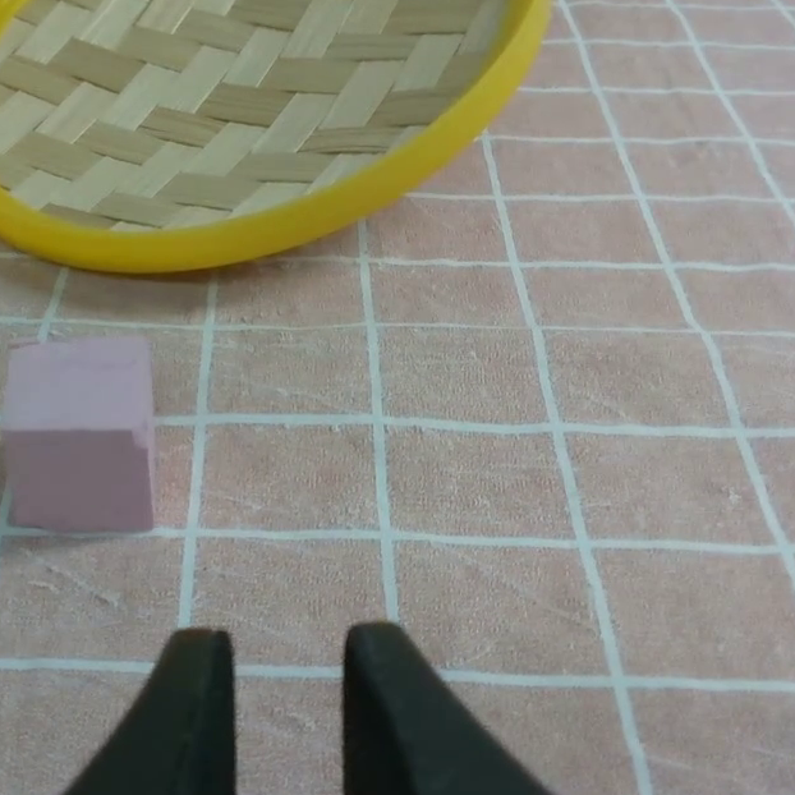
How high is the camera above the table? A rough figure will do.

The camera is at 21 centimeters.

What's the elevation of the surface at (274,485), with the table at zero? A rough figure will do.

It's 0 centimeters up.

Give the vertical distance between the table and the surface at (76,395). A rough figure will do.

It's 3 centimeters up.

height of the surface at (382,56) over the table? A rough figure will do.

Its height is 4 centimeters.

